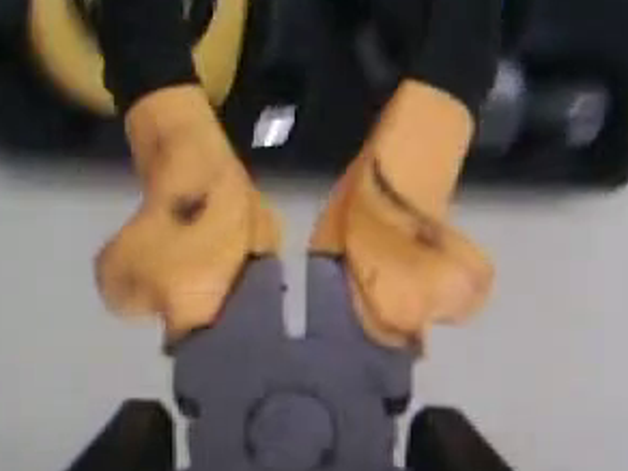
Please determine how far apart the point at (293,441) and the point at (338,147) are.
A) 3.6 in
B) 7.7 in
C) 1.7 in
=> B
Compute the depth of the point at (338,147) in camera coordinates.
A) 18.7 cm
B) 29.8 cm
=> B
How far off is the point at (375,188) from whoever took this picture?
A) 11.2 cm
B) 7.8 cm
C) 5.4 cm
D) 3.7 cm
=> A
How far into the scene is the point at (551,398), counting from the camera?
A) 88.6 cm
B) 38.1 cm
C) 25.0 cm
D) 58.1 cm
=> B
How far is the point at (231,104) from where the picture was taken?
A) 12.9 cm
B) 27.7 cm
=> B
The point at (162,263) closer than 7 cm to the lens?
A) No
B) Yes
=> A
